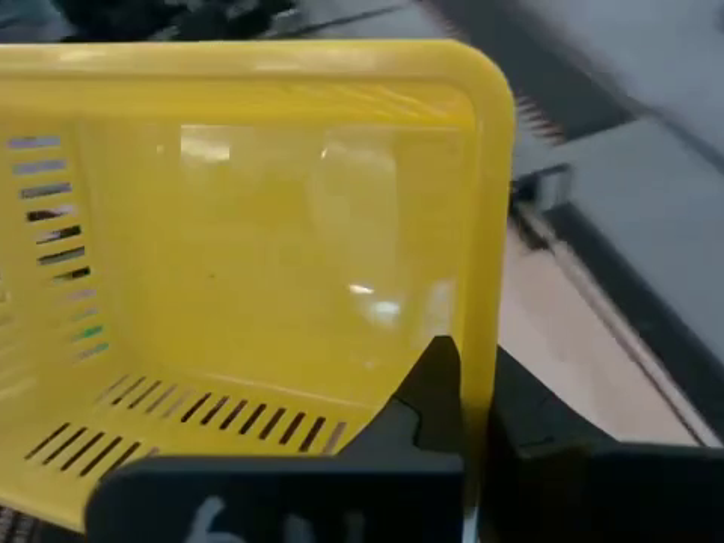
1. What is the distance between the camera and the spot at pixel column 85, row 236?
Roughly 17.7 cm.
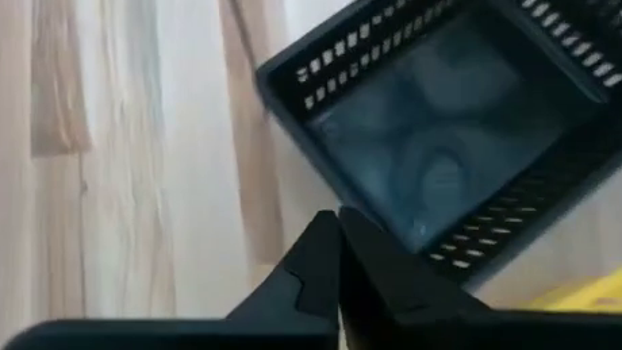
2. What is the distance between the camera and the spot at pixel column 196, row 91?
Roughly 27.9 cm.
